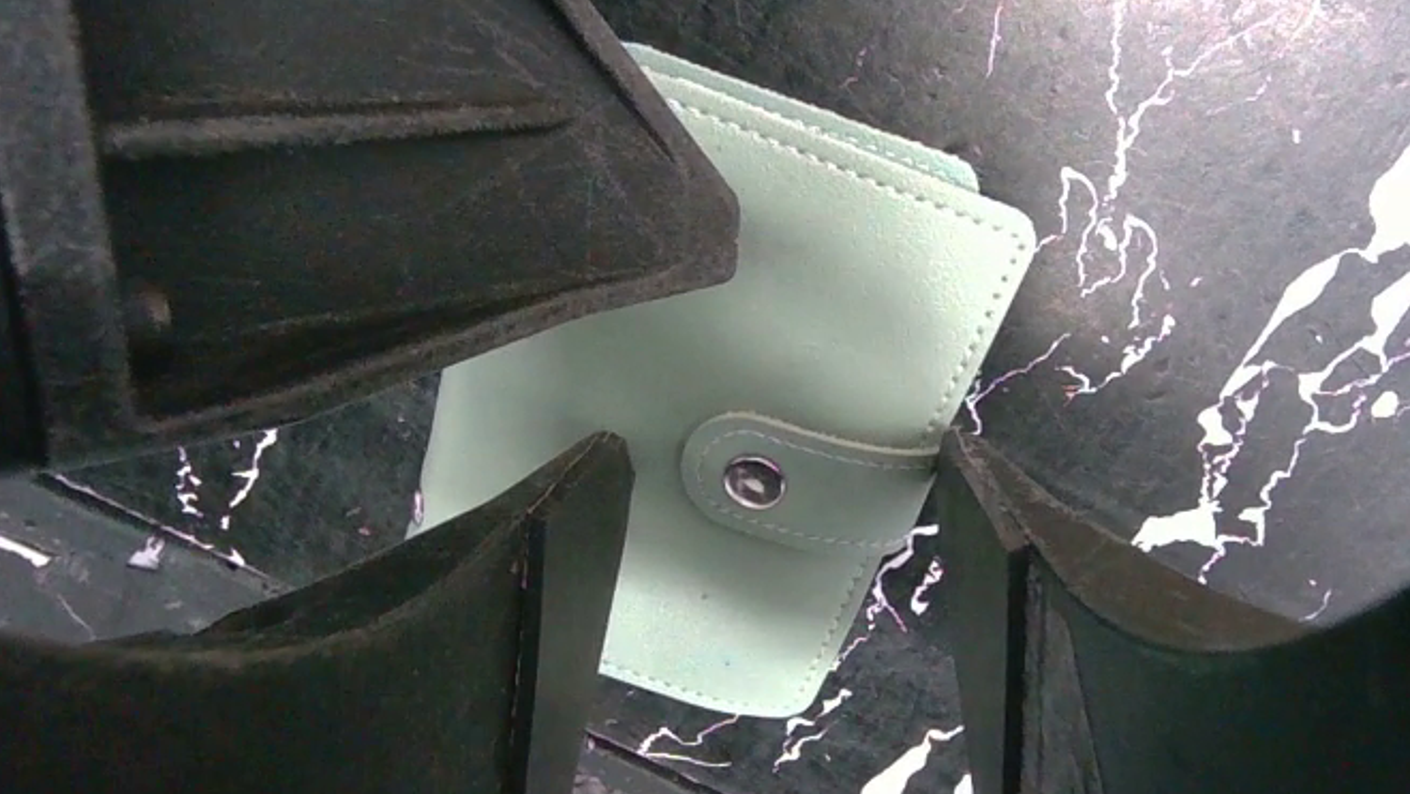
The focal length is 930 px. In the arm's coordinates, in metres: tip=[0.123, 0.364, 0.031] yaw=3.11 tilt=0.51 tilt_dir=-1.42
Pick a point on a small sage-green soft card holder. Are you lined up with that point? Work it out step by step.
Small sage-green soft card holder: pixel (837, 294)
Going straight down, the gripper lands at: (776, 453)
Gap right in the picture ~ 0.009 m
Gap up in the picture ~ 0.026 m
Picture right, in the arm's axes = (cos(yaw), sin(yaw)) = (cos(3.11), sin(3.11)) = (-1.000, 0.032)
Picture up, in the arm's axes = (-sin(yaw), cos(yaw)) = (-0.032, -1.000)
Move = gap right * picture right + gap up * picture up = 0.009 * (-1.000, 0.032) + 0.026 * (-0.032, -1.000) = (-0.010, -0.026) m
Target = tip + move = (0.123, 0.364) + (-0.010, -0.026) = (0.113, 0.338) m
Distance to move = sqrt((-0.010)**2 + (-0.026)**2) = 0.028 m
Lined up (within 0.02 m)? 0.028 >= 0.02, so no
